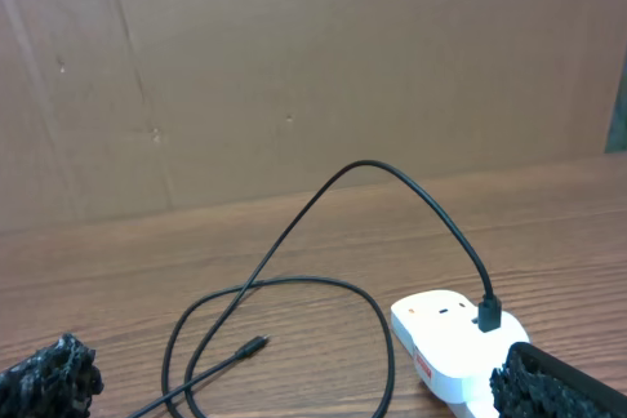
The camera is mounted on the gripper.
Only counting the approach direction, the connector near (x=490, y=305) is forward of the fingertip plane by 138mm.
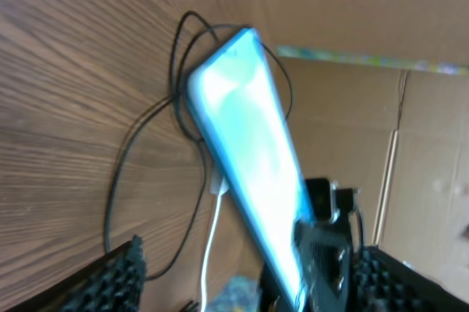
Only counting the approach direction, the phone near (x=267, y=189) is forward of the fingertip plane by 50mm.
